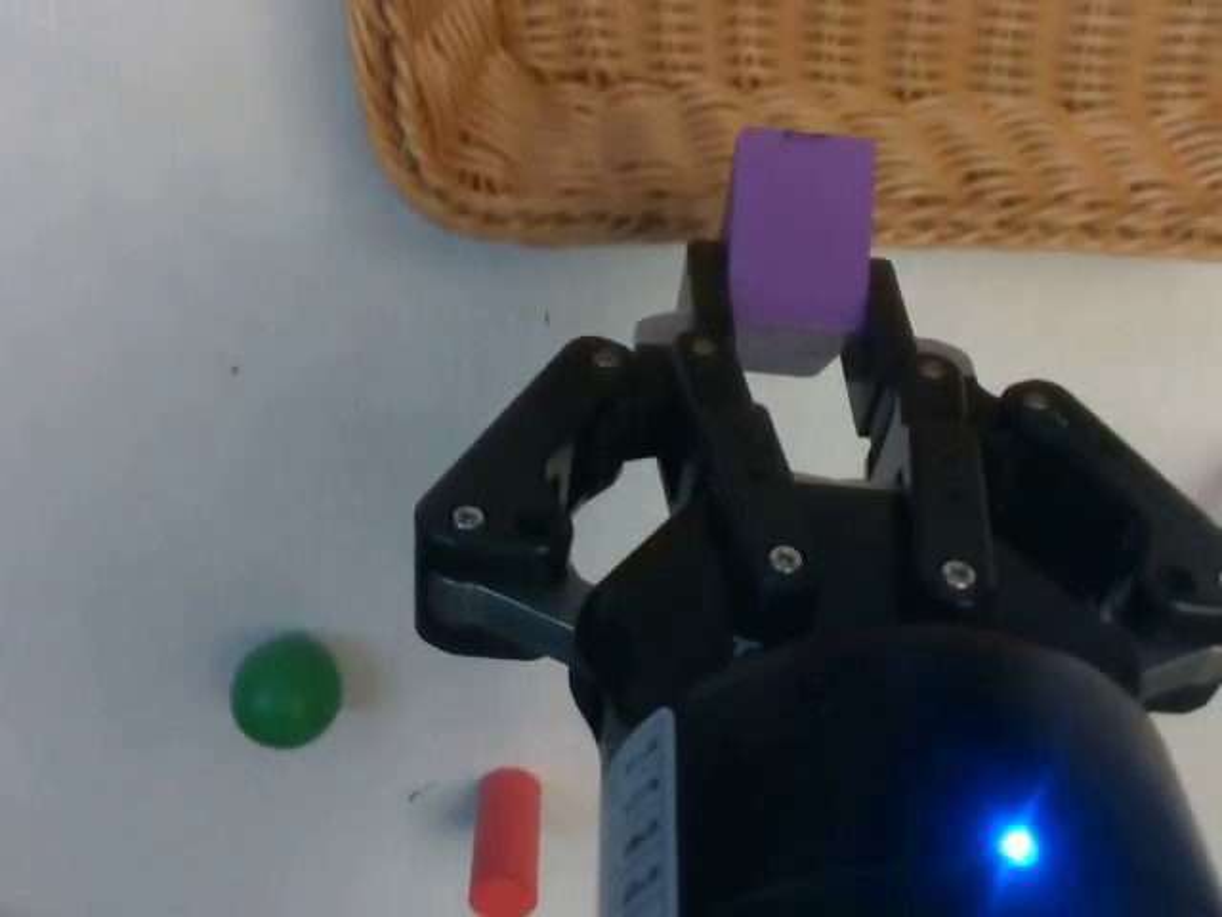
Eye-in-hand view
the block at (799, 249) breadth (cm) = 2.6
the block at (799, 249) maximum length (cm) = 4.5
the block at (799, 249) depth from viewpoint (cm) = 20.9
